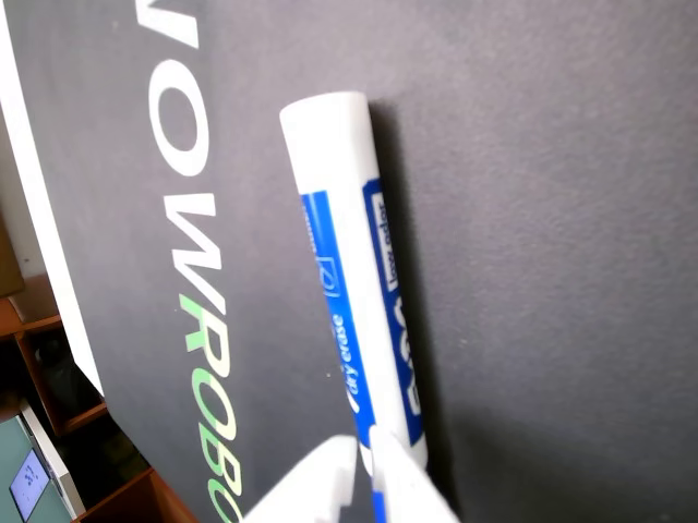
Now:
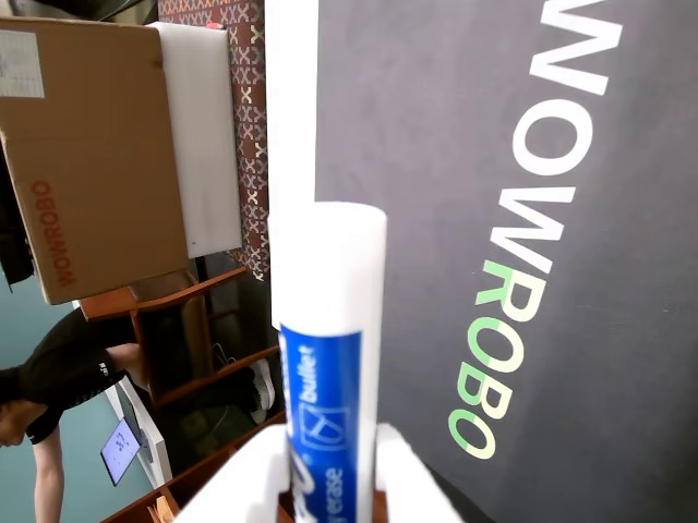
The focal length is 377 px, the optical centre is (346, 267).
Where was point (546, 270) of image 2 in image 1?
[223, 310]
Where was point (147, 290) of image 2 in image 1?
[32, 309]
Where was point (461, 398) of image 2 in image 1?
[210, 466]
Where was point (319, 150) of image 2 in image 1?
[36, 147]
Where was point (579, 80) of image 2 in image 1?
[176, 26]
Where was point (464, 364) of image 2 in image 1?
[200, 425]
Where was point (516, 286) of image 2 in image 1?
[208, 329]
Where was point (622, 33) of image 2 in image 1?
out of view
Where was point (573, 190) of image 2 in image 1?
[212, 198]
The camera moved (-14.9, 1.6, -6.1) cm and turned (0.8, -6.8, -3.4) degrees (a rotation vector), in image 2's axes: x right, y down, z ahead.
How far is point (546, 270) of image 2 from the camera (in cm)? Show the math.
Same point in image 1: (223, 310)
Lens distortion: small
With the camera's turn undone = (223, 310) rotated by (-0.8, 6.8, 3.4) degrees = (268, 308)
Parallax in x = 268 - 546 = -278 px
Pixels from centre = 268 - 346 = -78 px
Depth = (focal length × move right - pixels from centre × move ahead) / parallax = (377 × (-14.9) - (-78) × (-6.1)) / (-278) = (-5617.3 - 475.8) / (-278) = -6093.1 / (-278) = 21.9 cm
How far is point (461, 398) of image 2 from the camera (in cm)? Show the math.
Same point in image 1: (210, 466)
Lens distortion: small
With the camera's turn undone = (210, 466) rotated by (-0.8, 6.8, 3.4) degrees = (247, 458)
Parallax in x = 247 - 461 = -214 px
Pixels from centre = 247 - 346 = -99 px
Depth = (focal length × move right - pixels from centre × move ahead) / parallax = (377 × (-14.9) - (-99) × (-6.1)) / (-214) = (-5617.3 - 603.9) / (-214) = -6221.2 / (-214) = 29.1 cm
